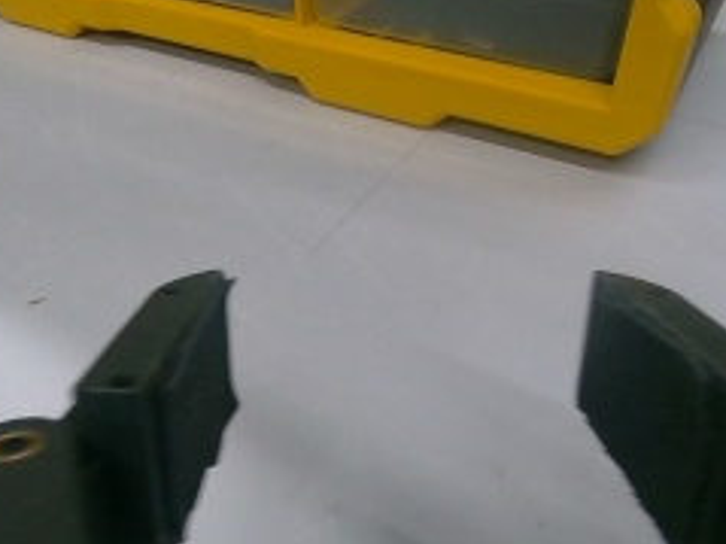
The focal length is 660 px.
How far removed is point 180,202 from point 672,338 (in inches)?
6.59

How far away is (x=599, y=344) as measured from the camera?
0.327ft

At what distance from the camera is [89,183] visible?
22.4cm

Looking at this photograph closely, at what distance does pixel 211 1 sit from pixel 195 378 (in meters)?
0.235

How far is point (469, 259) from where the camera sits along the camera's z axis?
18.9cm

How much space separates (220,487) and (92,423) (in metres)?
0.073

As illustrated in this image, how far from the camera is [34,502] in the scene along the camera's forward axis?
0.189 ft

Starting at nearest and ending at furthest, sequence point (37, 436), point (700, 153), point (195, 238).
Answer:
point (37, 436), point (195, 238), point (700, 153)

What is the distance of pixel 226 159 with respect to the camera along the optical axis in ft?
0.768

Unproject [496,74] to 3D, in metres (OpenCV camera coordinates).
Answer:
(0.044, -0.065, 0.221)

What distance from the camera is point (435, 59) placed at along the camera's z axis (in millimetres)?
230

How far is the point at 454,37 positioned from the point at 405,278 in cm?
9.6

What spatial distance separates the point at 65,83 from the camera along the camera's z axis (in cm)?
28.3

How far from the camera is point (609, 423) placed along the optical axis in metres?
0.096

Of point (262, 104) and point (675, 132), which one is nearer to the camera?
point (675, 132)

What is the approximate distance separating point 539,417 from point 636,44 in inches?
4.47

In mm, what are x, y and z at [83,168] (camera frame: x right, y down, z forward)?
(-98, -36, 232)

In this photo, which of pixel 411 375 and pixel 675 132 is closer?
pixel 411 375

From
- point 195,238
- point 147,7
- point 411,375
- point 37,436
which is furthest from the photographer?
point 147,7

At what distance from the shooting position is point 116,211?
8.33 inches

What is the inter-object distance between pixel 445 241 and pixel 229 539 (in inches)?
4.14

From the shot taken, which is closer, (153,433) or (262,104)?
(153,433)

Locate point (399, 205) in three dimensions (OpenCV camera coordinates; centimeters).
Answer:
(1.2, -2.1, 21.1)
